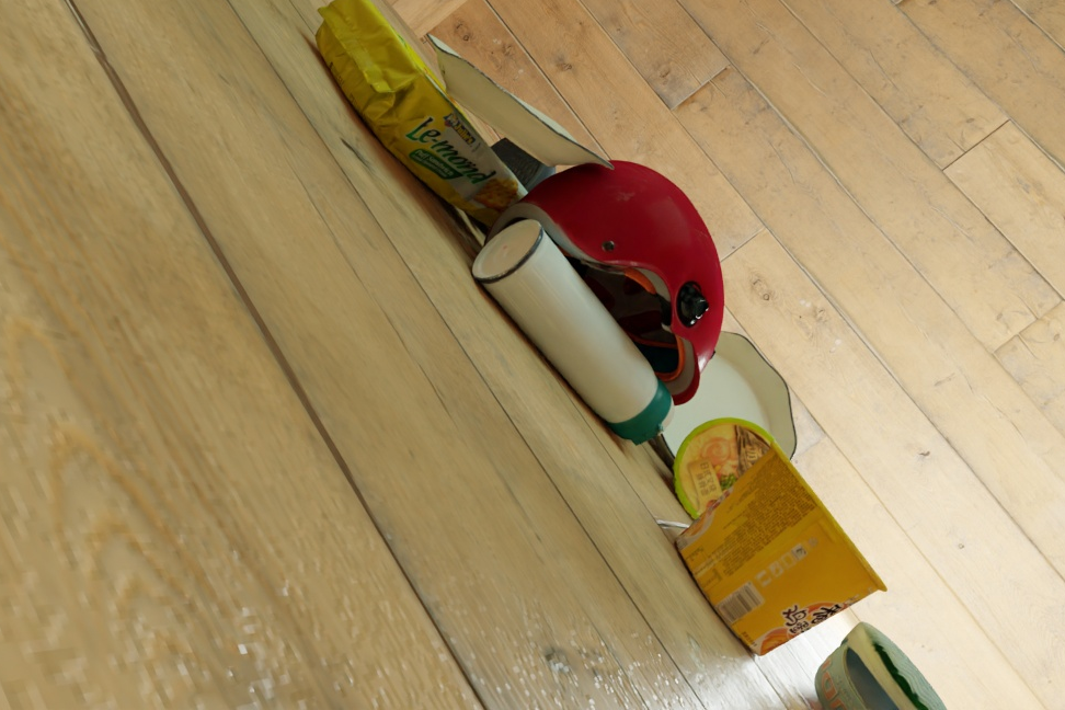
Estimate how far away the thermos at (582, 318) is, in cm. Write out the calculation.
Edge pixels: (493, 236), (663, 427)
Real span across the view ≈ 21.4 cm
Span in pixels = √((663 - 493)² + (427 - 236)²) = 256 px
Focal length ≈ 1010 px
Depth = focal length × real span / span in pixels = 1010 × 21.4 / 256 = 84.4 cm
